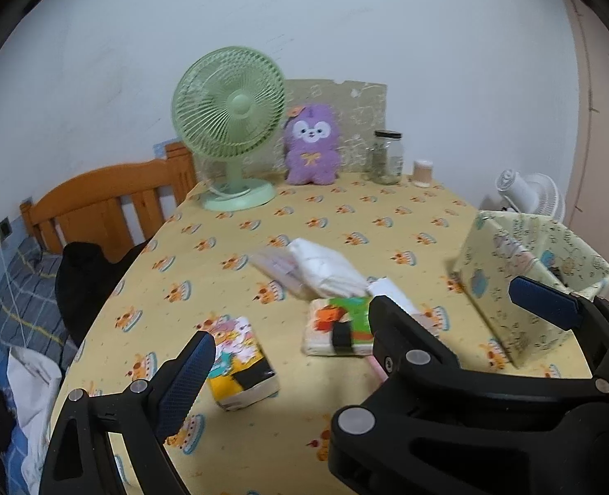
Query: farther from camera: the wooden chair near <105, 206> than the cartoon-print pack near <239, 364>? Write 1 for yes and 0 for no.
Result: 1
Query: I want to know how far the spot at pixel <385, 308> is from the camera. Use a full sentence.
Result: The distance between the lens and the spot at pixel <385, 308> is 9.1cm.
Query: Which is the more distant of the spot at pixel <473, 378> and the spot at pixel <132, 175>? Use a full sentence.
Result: Between the spot at pixel <473, 378> and the spot at pixel <132, 175>, the object deeper in the scene is the spot at pixel <132, 175>.
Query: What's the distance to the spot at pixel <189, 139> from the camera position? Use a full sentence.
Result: The estimated depth of the spot at pixel <189, 139> from the camera is 36.8cm.
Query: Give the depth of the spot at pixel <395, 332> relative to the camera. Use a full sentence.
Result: Measured from the camera, the spot at pixel <395, 332> is 8.1cm away.
